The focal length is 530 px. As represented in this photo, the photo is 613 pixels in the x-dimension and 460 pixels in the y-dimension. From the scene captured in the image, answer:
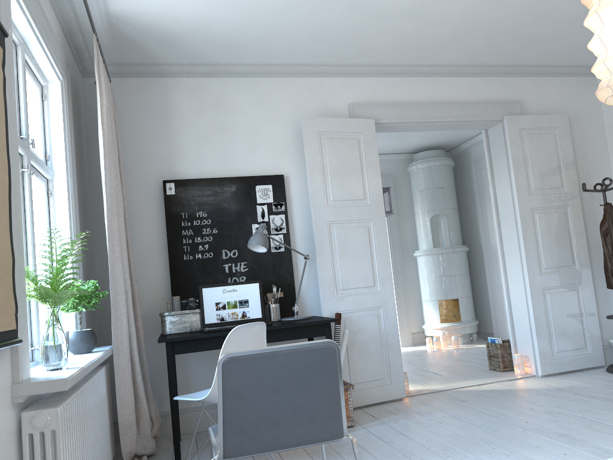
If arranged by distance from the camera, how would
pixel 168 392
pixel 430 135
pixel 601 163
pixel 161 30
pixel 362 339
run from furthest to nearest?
1. pixel 430 135
2. pixel 601 163
3. pixel 362 339
4. pixel 168 392
5. pixel 161 30

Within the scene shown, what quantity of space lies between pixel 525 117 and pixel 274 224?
8.40 feet

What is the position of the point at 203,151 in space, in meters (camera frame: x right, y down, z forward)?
(-0.82, -0.70, 4.22)

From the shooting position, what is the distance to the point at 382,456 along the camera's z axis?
299 cm

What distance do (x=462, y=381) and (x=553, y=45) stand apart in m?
3.04

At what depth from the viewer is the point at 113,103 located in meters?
3.81

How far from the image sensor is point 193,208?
4095 mm

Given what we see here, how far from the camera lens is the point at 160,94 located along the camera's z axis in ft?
13.8

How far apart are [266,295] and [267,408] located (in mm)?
2364

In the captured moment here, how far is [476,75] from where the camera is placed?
16.0 feet

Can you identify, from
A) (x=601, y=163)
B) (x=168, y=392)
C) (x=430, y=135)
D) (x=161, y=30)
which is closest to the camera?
(x=161, y=30)

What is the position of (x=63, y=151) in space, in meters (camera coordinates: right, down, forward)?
(-1.43, -0.52, 3.12)

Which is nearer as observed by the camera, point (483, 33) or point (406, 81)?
point (483, 33)

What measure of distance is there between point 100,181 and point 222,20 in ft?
4.93

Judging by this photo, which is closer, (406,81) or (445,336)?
(406,81)

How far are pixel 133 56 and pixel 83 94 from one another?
0.50 metres

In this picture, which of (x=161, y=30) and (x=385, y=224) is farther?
(x=385, y=224)

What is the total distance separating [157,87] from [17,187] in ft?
7.85

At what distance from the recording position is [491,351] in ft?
17.1

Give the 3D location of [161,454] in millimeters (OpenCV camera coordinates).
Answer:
(-945, 1399, 3454)

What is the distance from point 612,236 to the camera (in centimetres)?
455

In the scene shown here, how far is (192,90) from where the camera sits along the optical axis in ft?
14.0

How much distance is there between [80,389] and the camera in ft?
7.53
